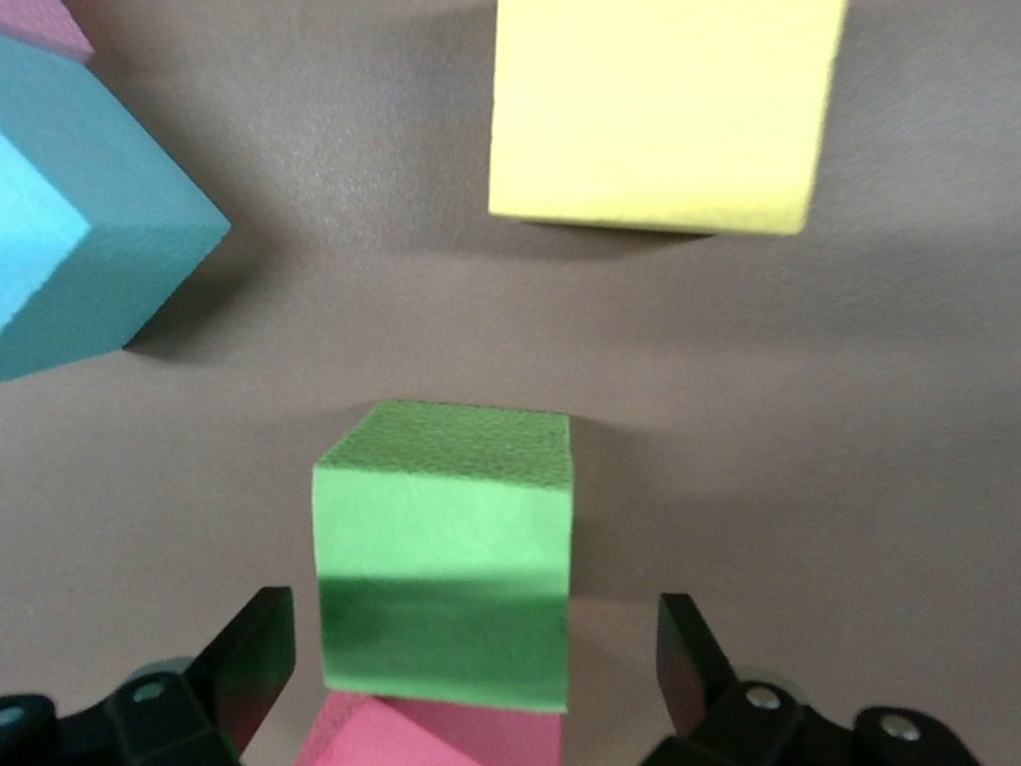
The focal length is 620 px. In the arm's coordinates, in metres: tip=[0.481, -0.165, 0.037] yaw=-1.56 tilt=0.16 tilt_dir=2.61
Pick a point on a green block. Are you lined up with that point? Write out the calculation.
Green block: at (444, 543)
Spot straight below the gripper: (476, 623)
Gap right in the image ≈ -0.004 m
Gap up in the image ≈ 0.032 m
Image right, in the arm's axes = (cos(yaw), sin(yaw)) = (cos(-1.56), sin(-1.56)) = (0.011, -1.000)
Image up, in the arm's axes = (-sin(yaw), cos(yaw)) = (1.000, 0.011)
Move = gap right × image right + gap up × image up = -0.004 × (0.011, -1.000) + 0.032 × (1.000, 0.011) = (0.032, 0.004) m
Target = tip + move = (0.481, -0.165) + (0.032, 0.004) = (0.513, -0.161) m
Distance to move = √(0.032² + 0.004²) = 0.032 m
Lined up (within 0.02 m)? 0.032 ≥ 0.02, so no
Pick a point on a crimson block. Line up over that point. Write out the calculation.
Crimson block: at (431, 738)
Spot straight below the gripper: (476, 623)
Gap right in the image ≈ -0.010 m
Gap up in the image ≈ -0.024 m
Image right, in the arm's axes = (cos(yaw), sin(yaw)) = (cos(-1.56), sin(-1.56)) = (0.011, -1.000)
Image up, in the arm's axes = (-sin(yaw), cos(yaw)) = (1.000, 0.011)
Move = gap right × image right + gap up × image up = -0.010 × (0.011, -1.000) + (-0.024) × (1.000, 0.011) = (-0.024, 0.010) m
Target = tip + move = (0.481, -0.165) + (-0.024, 0.010) = (0.457, -0.155) m
Distance to move = √((-0.024)² + 0.010²) = 0.026 m
Lined up before moving (within 0.02 m)? 0.026 ≥ 0.02, so no
